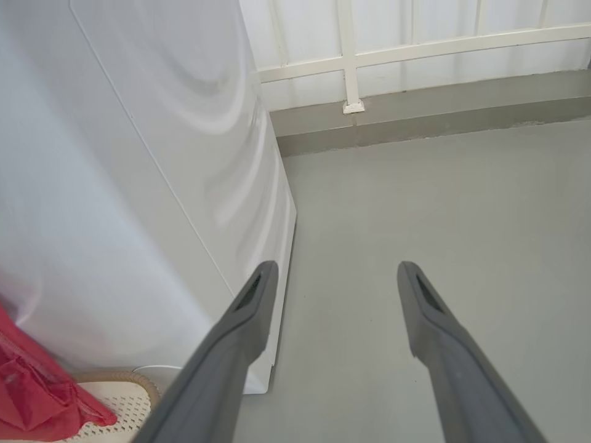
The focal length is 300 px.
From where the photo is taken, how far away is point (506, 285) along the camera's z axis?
1.519 ft

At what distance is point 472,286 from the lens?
47.9cm

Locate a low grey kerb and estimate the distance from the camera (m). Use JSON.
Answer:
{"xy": [457, 114], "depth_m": 0.810}

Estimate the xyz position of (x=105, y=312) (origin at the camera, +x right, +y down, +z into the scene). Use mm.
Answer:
(-177, 85, 298)

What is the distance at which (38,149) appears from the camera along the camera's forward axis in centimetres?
18.3

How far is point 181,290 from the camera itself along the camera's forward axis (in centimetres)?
26.5

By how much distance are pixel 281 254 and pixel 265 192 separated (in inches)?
4.95

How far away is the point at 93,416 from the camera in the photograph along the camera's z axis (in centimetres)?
39.0

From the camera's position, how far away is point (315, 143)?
91.2 centimetres

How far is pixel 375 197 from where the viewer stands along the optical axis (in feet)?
2.333

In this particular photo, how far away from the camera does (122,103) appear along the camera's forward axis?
0.212 meters

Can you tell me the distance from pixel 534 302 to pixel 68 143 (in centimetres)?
58.5

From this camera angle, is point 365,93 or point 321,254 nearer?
point 321,254

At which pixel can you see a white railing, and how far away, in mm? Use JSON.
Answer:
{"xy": [487, 40], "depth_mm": 792}

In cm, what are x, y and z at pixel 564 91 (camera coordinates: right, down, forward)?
(78.1, -37.9, 78.3)

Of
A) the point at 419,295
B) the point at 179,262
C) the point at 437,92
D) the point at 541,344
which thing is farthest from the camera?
the point at 437,92

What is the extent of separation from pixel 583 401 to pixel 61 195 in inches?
22.41

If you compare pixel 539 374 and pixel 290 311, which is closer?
pixel 539 374

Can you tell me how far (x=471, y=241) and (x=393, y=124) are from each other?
0.445 metres
